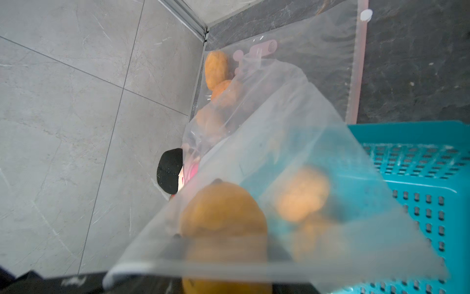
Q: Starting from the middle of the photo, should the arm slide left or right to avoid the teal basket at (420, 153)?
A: left
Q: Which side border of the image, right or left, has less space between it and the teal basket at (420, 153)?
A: right
